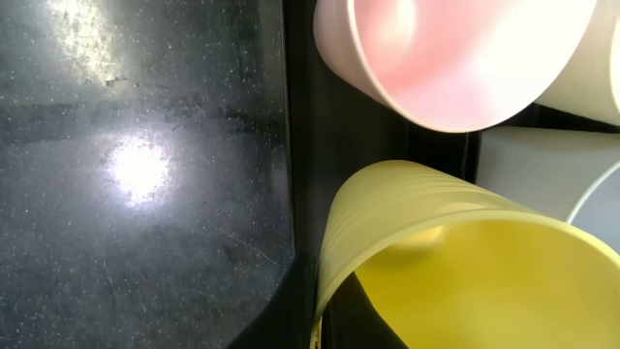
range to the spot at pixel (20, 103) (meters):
0.144
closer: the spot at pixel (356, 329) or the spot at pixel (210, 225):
spot at pixel (356, 329)
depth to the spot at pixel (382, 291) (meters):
0.136
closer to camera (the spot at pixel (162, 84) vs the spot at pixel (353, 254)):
spot at pixel (353, 254)
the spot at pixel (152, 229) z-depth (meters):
0.176
